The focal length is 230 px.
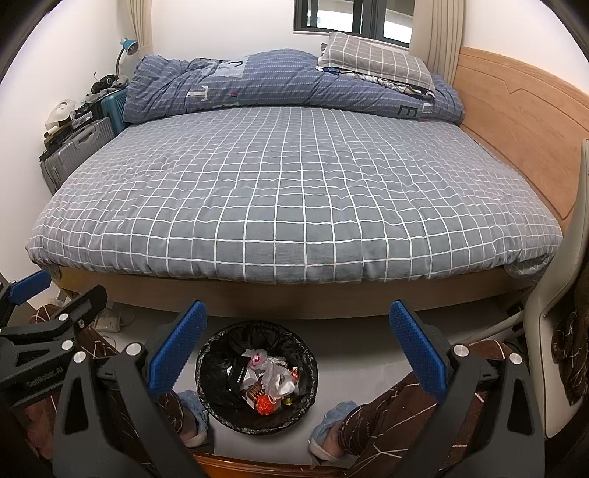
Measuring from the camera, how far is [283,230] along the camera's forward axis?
0.370 metres

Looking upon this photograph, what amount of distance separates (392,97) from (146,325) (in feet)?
5.075

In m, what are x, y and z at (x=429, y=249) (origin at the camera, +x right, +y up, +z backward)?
(0.241, -0.018, -0.375)

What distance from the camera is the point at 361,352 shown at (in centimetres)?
69.7

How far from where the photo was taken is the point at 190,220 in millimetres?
378

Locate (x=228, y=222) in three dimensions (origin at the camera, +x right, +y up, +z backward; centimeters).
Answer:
(-12.2, 2.9, -37.5)

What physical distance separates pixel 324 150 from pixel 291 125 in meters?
0.270

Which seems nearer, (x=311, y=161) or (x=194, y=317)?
(x=194, y=317)

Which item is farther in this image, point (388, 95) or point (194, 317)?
point (388, 95)

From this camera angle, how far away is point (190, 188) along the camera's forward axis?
46.1 centimetres

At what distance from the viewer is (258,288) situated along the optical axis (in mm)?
429

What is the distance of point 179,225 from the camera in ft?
1.211

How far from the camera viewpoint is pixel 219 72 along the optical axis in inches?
34.50

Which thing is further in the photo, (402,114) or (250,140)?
(402,114)

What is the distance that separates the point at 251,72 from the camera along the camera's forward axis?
2.834ft

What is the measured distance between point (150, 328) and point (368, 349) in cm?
84.2

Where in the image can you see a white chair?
[541,355]

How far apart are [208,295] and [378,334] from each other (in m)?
0.608
